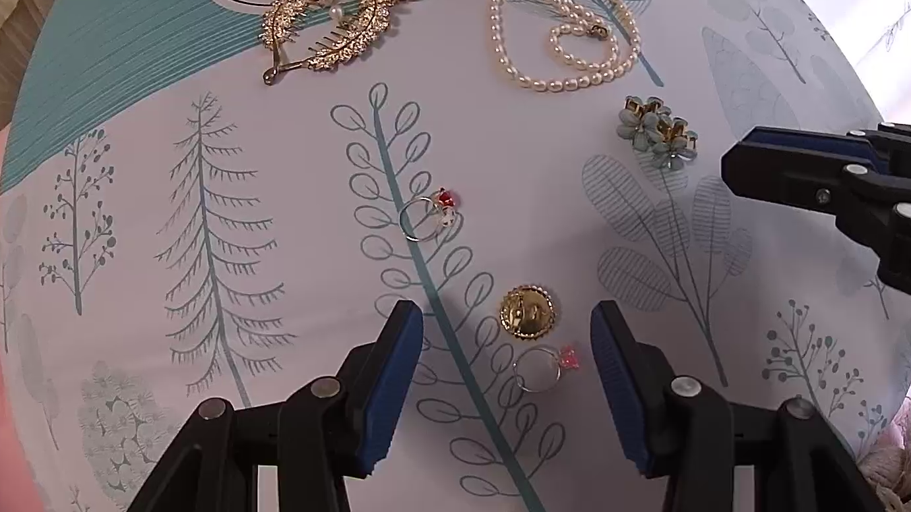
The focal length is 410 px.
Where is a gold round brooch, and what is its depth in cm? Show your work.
Location: (527, 312)
Endpoints: (499, 312), (556, 312)
Span in pixels = 556 - 499 = 57 px
Actual span ≈ 2.1 cm
Distance from the camera = focal length × actual span / span in pixels = 410 × 2.1 / 57 = 15.1 cm
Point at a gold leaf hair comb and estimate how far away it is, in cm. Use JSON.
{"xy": [327, 19], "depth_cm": 17.5}
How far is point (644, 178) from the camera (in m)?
0.164
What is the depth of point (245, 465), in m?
0.057
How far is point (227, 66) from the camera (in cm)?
16.0
